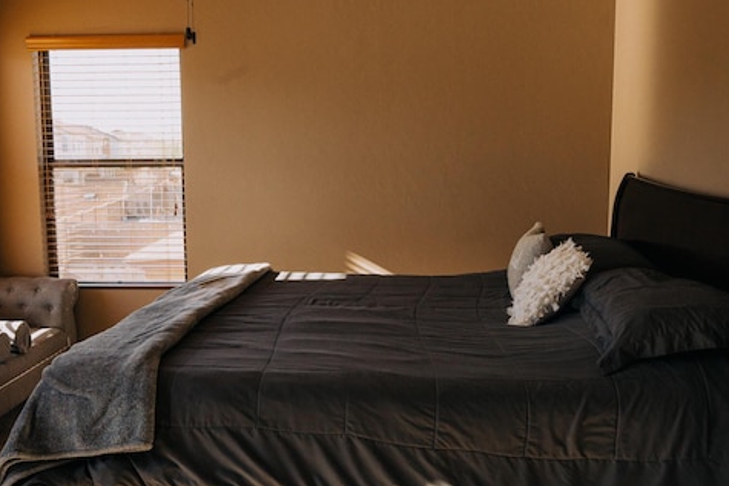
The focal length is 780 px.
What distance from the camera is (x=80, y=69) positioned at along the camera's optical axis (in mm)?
4986

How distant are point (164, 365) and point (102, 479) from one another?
369 mm

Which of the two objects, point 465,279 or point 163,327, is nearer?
point 163,327

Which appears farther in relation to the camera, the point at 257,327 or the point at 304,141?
the point at 304,141

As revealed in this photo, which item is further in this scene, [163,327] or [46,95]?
[46,95]

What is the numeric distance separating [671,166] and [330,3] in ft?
7.50

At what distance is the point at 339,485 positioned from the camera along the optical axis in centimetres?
215

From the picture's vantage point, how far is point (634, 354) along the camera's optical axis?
220cm

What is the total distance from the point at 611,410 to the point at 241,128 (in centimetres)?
334

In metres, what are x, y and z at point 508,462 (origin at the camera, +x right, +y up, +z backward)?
(0.40, -0.60, -2.13)

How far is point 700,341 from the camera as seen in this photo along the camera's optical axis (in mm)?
2168

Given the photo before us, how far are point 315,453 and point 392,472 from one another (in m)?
0.22

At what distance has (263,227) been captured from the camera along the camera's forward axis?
196 inches

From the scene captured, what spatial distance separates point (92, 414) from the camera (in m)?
2.24

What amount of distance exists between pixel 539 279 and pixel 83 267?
331 centimetres

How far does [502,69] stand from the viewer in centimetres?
472

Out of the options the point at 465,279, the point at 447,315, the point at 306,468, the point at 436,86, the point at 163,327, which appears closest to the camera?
the point at 306,468

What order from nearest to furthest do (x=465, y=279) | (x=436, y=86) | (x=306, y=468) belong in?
(x=306, y=468)
(x=465, y=279)
(x=436, y=86)

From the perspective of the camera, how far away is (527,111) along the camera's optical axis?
4734mm

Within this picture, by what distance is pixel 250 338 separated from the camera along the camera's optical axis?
8.94ft

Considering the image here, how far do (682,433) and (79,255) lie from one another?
4.09 metres

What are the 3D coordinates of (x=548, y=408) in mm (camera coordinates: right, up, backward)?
(507, -456, -2138)

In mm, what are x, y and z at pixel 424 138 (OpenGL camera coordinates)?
(368, 642, -4799)
